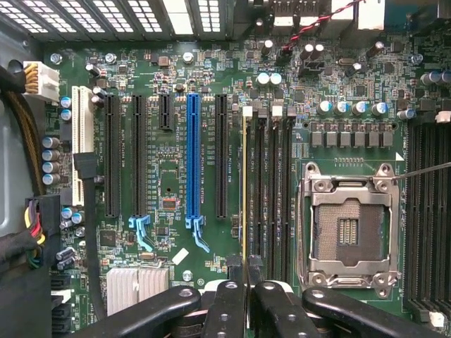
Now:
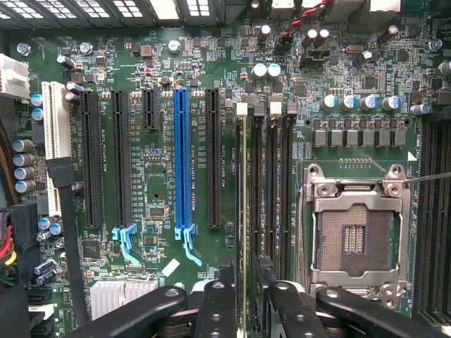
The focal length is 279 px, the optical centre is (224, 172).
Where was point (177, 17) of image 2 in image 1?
[191, 32]
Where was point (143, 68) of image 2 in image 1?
[160, 76]
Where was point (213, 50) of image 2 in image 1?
[222, 61]
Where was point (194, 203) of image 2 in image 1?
[203, 196]
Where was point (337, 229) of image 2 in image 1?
[333, 221]
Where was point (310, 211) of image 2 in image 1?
[308, 205]
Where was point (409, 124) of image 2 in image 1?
[396, 128]
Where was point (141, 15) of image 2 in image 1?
[160, 30]
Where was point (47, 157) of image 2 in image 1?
[73, 152]
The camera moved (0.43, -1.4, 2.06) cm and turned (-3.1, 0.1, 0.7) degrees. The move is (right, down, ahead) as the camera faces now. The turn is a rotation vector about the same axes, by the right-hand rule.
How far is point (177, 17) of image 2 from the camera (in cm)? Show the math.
Same point in image 1: (191, 32)
Lens distortion: small
Without the rotation = (191, 32) rotated by (3.1, -0.1, -0.7) degrees = (188, 13)
Parallax in x = 188 - 177 = 11 px
Pixels from centre = 188 - 224 = -36 px
Depth = (focal length · move right - pixels from centre · move ahead) / parallax = (279 · 0.43 - (-36) · 2.06) / 11 = (119.97 - (-74.16)) / 11 = 194.13 / 11 = 17.6 cm
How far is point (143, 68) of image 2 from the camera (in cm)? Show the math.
Same point in image 1: (160, 76)
Lens distortion: small
Without the rotation = (160, 76) rotated by (3.1, -0.1, -0.7) degrees = (157, 60)
Parallax in x = 157 - 143 = 14 px
Pixels from centre = 157 - 224 = -67 px
Depth = (focal length · move right - pixels from centre · move ahead) / parallax = (279 · 0.43 - (-67) · 2.06) / 14 = (119.97 - (-138.02)) / 14 = 257.99 / 14 = 18.4 cm
